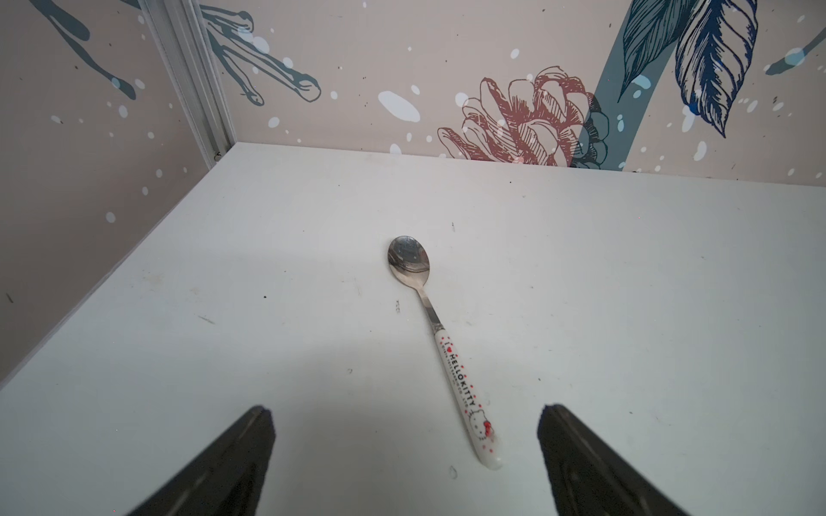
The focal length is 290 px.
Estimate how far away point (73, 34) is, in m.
0.26
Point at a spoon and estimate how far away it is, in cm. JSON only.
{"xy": [408, 260], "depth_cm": 25.0}
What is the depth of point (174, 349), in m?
0.20
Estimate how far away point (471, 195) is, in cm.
36.1
